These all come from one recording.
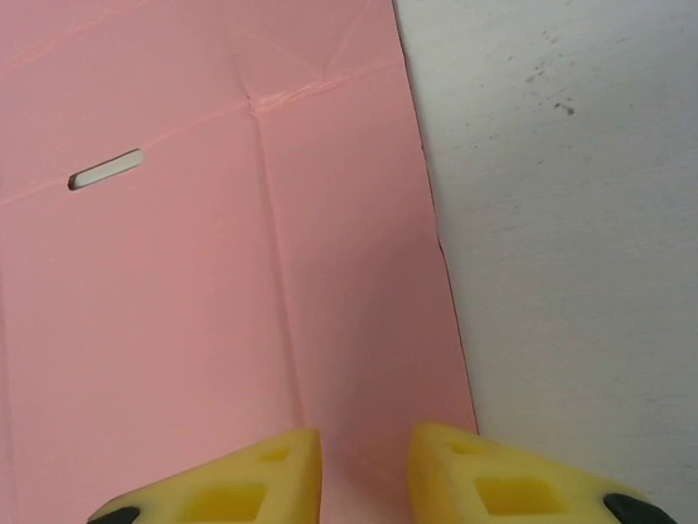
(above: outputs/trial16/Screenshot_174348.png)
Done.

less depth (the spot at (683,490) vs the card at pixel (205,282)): spot at (683,490)
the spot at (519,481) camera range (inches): 2.8
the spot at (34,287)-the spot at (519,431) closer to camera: spot at (519,431)
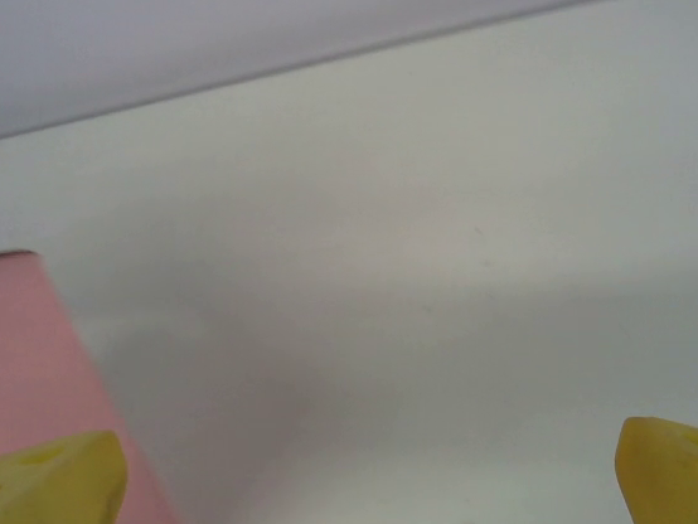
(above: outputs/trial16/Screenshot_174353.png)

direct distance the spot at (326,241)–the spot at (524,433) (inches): 8.1
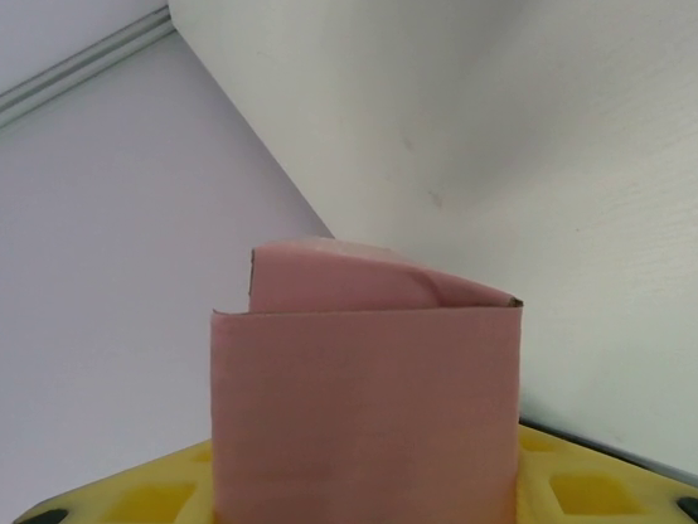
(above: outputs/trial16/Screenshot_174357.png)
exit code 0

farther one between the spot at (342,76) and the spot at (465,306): spot at (342,76)
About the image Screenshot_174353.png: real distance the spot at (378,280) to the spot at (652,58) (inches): 11.7
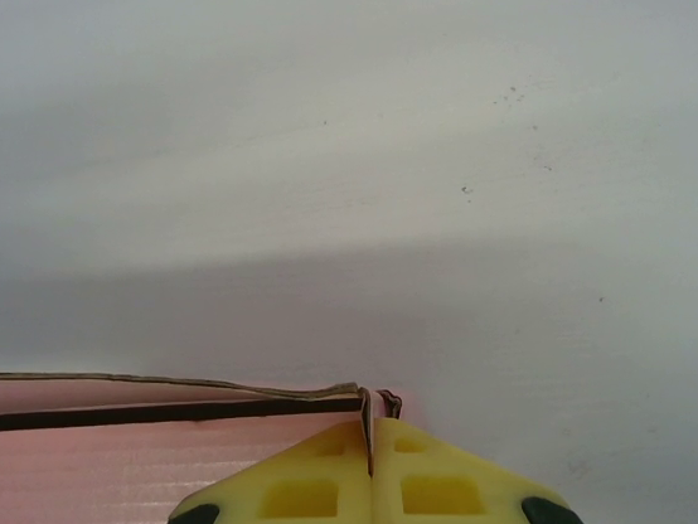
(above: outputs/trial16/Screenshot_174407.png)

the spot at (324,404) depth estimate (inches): 8.4
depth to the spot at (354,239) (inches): 9.8
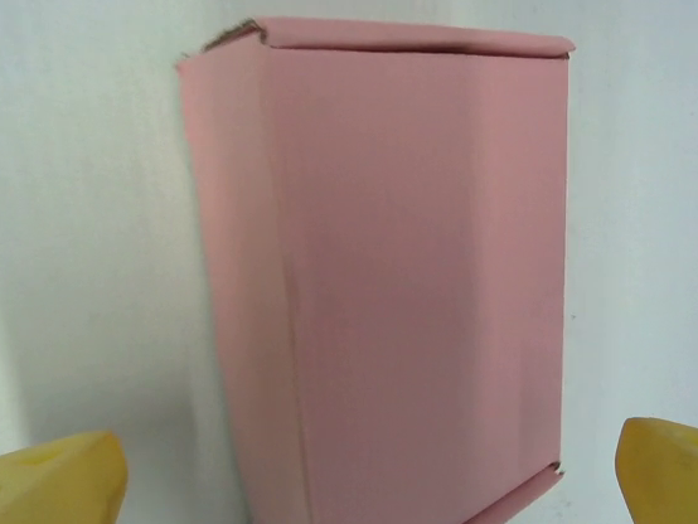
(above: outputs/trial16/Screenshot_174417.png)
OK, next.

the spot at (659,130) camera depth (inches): 10.1
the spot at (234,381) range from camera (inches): 5.4
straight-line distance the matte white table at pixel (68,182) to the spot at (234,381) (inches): 2.6
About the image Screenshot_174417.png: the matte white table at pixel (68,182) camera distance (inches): 4.5
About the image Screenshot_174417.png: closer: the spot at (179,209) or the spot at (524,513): spot at (179,209)
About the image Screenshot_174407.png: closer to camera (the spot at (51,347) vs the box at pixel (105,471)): box at pixel (105,471)
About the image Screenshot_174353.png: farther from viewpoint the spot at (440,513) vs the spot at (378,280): spot at (378,280)
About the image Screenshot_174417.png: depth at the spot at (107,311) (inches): 4.9
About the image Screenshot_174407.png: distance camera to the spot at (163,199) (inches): 11.3
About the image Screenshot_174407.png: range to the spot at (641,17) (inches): 11.0
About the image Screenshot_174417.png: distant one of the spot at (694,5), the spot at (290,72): spot at (694,5)
